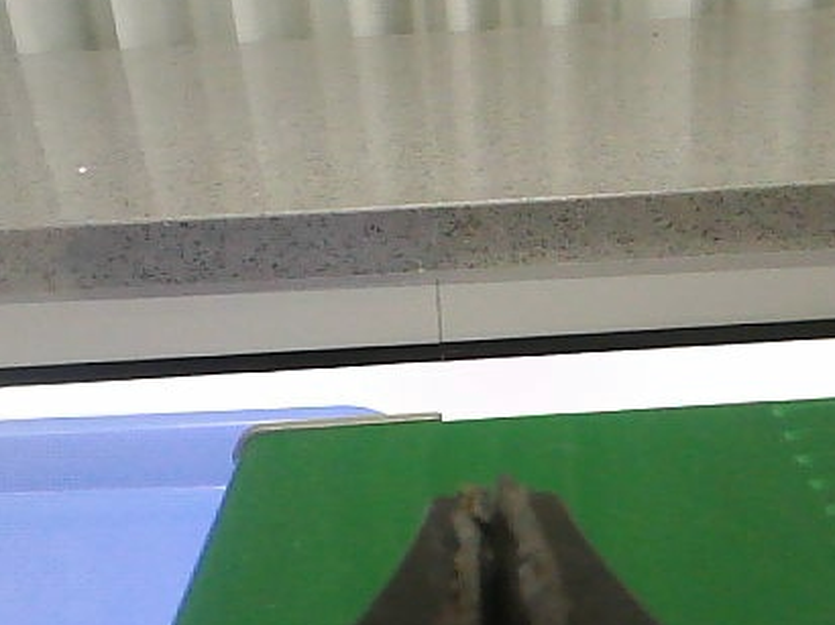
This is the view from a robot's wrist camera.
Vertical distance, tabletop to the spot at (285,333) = 0.019 m
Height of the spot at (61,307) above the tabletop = 0.046 m
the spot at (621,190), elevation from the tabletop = 0.090 m
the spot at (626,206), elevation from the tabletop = 0.083 m
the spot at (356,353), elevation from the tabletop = 0.000 m
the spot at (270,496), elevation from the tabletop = 0.047 m
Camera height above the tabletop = 0.217 m
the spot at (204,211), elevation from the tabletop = 0.094 m
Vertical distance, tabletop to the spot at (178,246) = 0.078 m
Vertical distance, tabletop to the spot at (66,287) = 0.058 m
